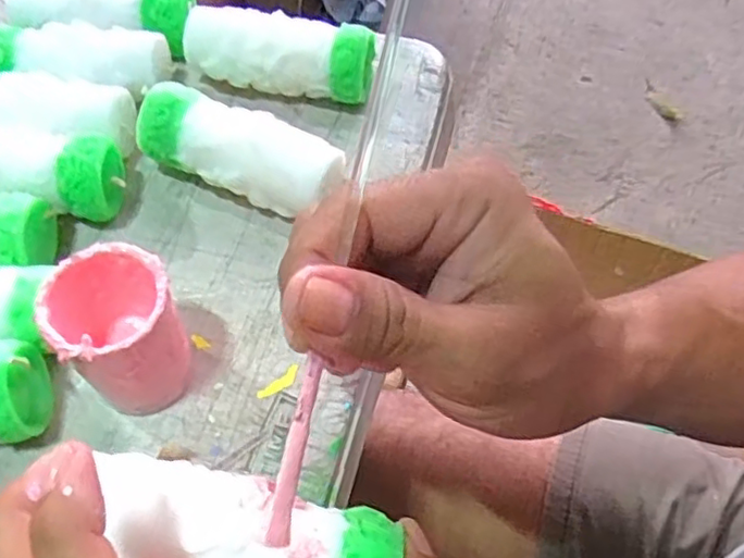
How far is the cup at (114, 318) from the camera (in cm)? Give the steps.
Edge pixels: (122, 242), (122, 413)
Real size ≈ 7.2 cm
Size in the image = 413 − 242 = 171 px
Focal length ≈ 690 px
Depth = focal length × real size ÷ size in the image = 690 × 7.2 ÷ 171 = 29.1 cm
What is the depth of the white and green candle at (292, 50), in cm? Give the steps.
Edge pixels: (182, 37), (373, 71)
Real size ≈ 10.9 cm
Size in the image = √((373 − 182)² + (71 − 37)²) = 194 px
Depth = focal length × real size ÷ size in the image = 690 × 10.9 ÷ 194 = 38.8 cm
